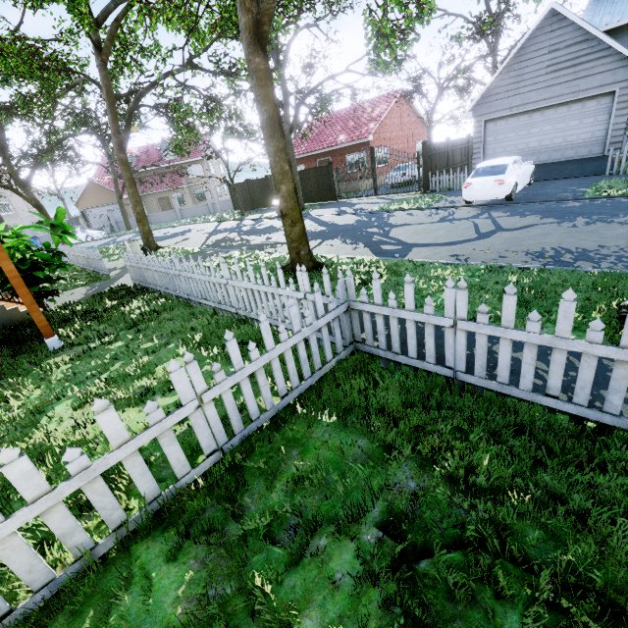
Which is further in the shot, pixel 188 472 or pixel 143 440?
pixel 188 472

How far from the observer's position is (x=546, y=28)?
13.5 metres

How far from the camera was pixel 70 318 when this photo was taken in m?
7.61

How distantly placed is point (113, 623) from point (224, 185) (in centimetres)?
5453

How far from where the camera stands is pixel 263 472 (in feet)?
8.70

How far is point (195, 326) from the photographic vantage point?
593 cm

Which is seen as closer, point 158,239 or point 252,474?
point 252,474

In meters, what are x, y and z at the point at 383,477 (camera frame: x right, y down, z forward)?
(0.53, 1.26, 2.42)

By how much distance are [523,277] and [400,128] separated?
2691 cm

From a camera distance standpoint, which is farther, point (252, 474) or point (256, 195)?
point (256, 195)

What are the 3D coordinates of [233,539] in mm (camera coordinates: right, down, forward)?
(-568, 1581, 2205)

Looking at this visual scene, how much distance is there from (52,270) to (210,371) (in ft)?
21.5

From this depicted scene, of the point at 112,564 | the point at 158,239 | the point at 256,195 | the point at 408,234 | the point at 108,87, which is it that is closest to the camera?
the point at 112,564

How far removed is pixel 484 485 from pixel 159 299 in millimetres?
7712

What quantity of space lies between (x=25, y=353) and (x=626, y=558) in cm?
852

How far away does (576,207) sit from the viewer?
9.59 metres

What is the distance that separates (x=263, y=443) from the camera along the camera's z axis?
2.93 m

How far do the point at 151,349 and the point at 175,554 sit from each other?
3.71m

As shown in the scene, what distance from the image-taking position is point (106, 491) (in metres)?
2.16

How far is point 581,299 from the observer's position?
449 centimetres

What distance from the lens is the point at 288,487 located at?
2484 mm

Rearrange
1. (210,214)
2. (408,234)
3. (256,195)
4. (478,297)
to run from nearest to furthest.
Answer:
1. (478,297)
2. (408,234)
3. (256,195)
4. (210,214)

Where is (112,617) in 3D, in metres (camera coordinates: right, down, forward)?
(-1.22, 1.84, 1.90)
